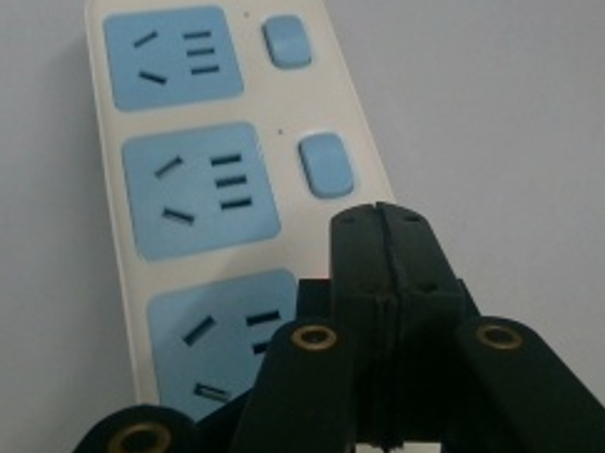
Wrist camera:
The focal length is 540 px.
Operator: Can I get the width of the small blue button seen at x=324, y=160?
Robot: The span of the small blue button seen at x=324, y=160 from edge to edge is 1.2 centimeters.
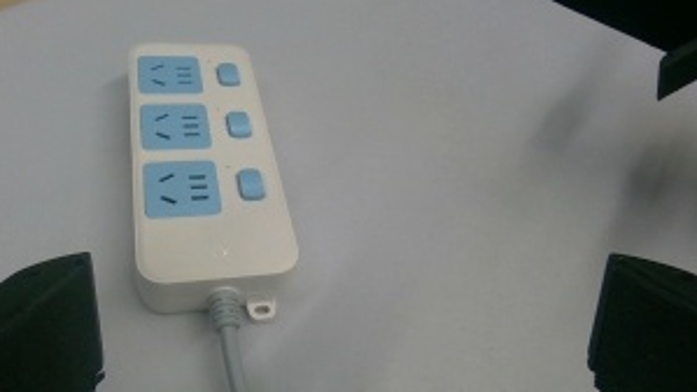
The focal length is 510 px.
Operator: Can I get the width of the power strip seen at x=213, y=234?
Robot: The span of the power strip seen at x=213, y=234 from edge to edge is 7.0 centimeters.
